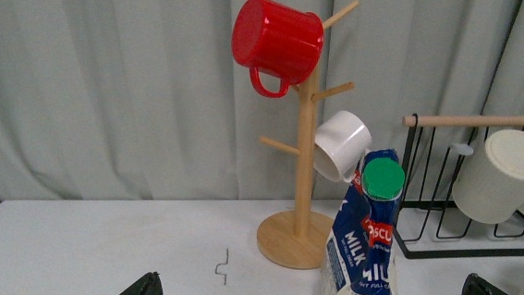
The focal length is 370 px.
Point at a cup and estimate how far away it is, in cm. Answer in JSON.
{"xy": [276, 41], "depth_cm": 34.1}
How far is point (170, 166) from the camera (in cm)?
56.9
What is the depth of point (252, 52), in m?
0.344
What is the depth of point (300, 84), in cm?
40.2
